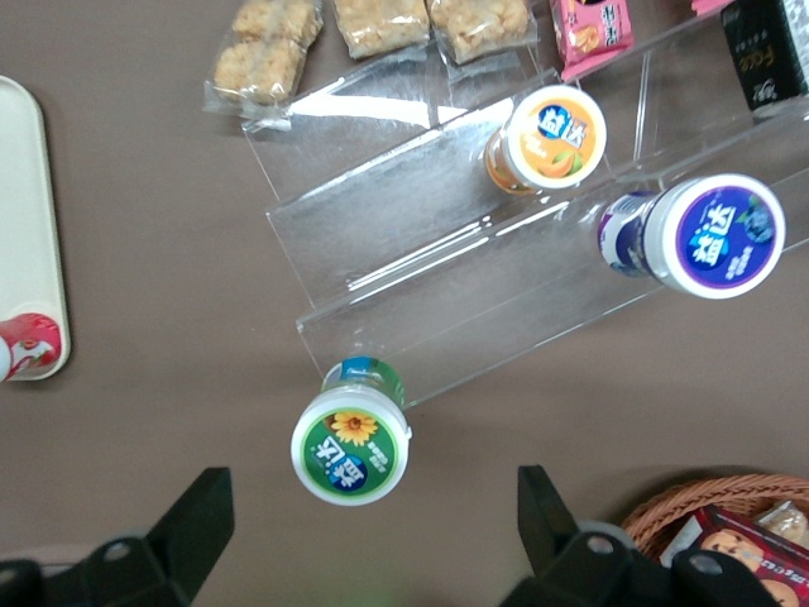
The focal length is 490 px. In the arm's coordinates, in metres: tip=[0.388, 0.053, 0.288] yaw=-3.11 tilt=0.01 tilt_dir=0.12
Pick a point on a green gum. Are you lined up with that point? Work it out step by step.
Green gum: pixel (349, 443)
Where the gripper would land: (391, 398)
Error right in the picture ≈ -0.020 m
Error up in the picture ≈ -0.018 m
Picture right, in the arm's axes = (cos(yaw), sin(yaw)) = (cos(-3.11), sin(-3.11)) = (-1.000, -0.032)
Picture up, in the arm's axes = (-sin(yaw), cos(yaw)) = (0.032, -1.000)
Move = error right × picture right + error up × picture up = -0.020 × (-1.000, -0.032) + (-0.018) × (0.032, -1.000) = (0.019, 0.019) m
New position = tip + move = (0.388, 0.053) + (0.019, 0.019) = (0.407, 0.072) m
Length of the move = √(0.019² + 0.019²) = 0.027 m
Lined up (within 0.02 m)? 0.027 ≥ 0.02, so no
